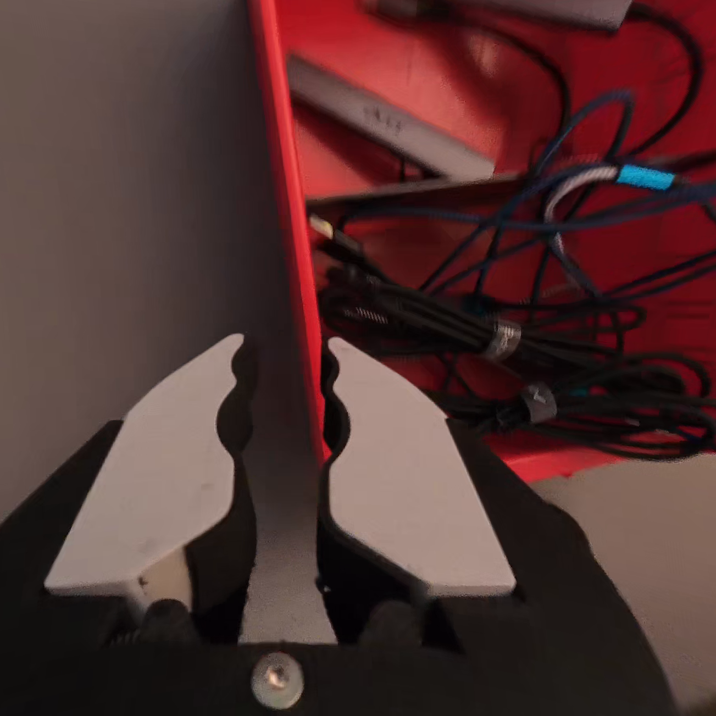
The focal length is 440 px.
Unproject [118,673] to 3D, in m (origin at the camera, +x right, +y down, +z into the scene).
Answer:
(-0.027, 0.036, 0.046)

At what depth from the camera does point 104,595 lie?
57 millimetres

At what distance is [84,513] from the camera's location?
67mm

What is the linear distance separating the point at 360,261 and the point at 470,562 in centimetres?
17.2

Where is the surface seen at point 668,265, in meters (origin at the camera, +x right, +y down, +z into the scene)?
(0.152, -0.045, 0.251)

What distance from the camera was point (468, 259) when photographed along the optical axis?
27.3 centimetres

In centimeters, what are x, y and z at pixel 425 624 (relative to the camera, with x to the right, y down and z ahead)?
(0.9, 3.9, 6.5)

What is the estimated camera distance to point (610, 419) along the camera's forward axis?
22.4cm

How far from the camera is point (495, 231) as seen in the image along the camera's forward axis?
0.25m

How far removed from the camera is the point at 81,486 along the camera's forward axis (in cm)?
7.1

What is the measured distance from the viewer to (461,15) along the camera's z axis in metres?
0.25

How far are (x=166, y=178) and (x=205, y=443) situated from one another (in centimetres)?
19.6

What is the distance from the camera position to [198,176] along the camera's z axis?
232mm

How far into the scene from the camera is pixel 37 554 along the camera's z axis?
0.196 ft
